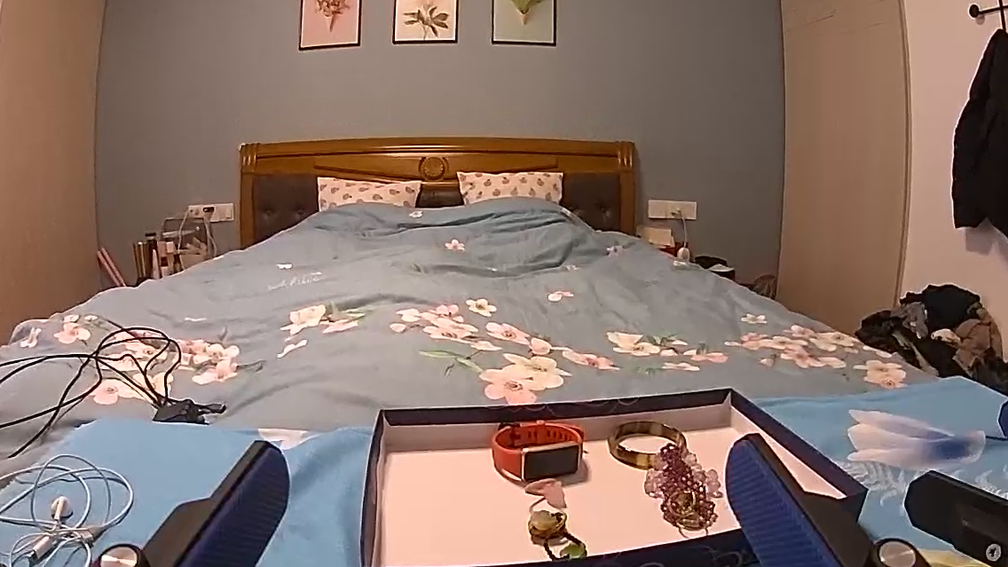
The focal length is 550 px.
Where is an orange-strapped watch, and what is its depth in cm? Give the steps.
Position in the image: (531, 451)
Opposite edges: (492, 452), (582, 452)
Span in the image = 582 - 492 = 90 px
True span ≈ 6.3 cm
Depth = focal length × true span / span in the image = 550 × 6.3 / 90 = 38.5 cm
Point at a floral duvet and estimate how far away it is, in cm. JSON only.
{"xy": [516, 322], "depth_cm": 102.5}
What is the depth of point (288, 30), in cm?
221.3
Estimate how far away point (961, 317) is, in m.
1.296
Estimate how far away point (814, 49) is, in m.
2.155
